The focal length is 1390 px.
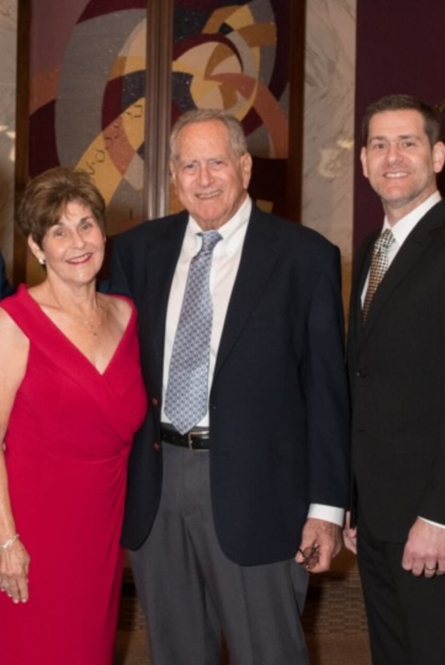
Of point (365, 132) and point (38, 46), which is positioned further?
point (38, 46)

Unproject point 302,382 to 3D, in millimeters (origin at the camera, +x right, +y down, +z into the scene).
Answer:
(176, 111, 3103)

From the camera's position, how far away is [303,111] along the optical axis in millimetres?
8586

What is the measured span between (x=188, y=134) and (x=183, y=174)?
0.09 metres

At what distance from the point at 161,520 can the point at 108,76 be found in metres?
5.17

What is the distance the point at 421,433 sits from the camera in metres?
2.91

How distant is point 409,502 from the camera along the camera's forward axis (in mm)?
2913

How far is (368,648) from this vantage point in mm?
4155

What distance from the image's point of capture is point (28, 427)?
301 centimetres

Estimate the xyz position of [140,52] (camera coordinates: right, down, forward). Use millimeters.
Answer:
(-461, -1555, 7907)

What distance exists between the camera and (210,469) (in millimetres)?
3020

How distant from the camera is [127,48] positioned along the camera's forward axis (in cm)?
790

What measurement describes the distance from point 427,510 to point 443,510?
1.4 inches

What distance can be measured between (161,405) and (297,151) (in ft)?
17.1

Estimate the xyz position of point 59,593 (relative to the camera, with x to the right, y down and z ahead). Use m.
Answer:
(-0.36, 0.58, 3.05)

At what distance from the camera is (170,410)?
310 cm

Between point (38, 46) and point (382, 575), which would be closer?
point (382, 575)

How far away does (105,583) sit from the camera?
311cm

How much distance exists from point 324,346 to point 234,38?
5.21m

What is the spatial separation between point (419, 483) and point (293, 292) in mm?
507
